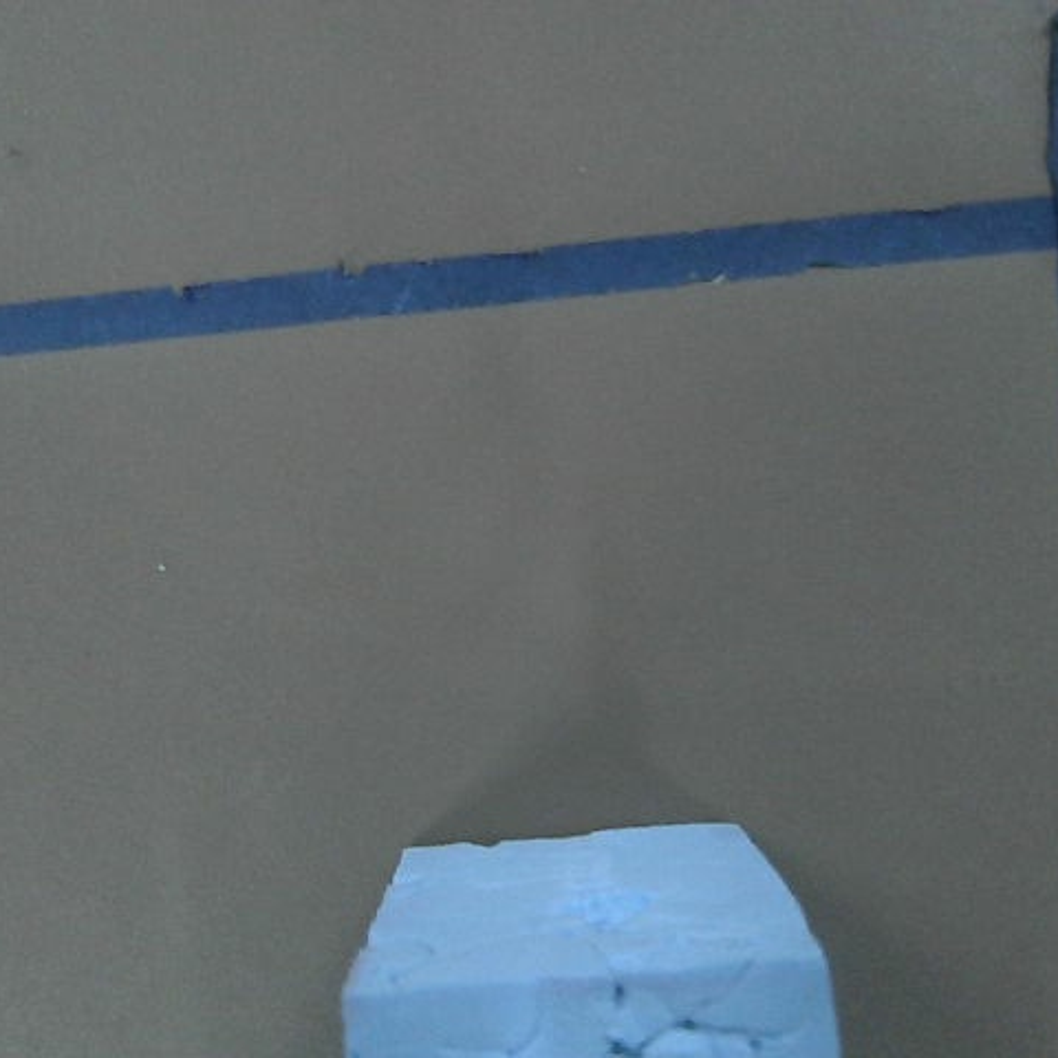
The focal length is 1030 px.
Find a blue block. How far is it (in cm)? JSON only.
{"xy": [653, 942], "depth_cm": 13.6}
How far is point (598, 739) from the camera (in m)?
0.192
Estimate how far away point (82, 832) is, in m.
0.196
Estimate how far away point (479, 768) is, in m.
0.193
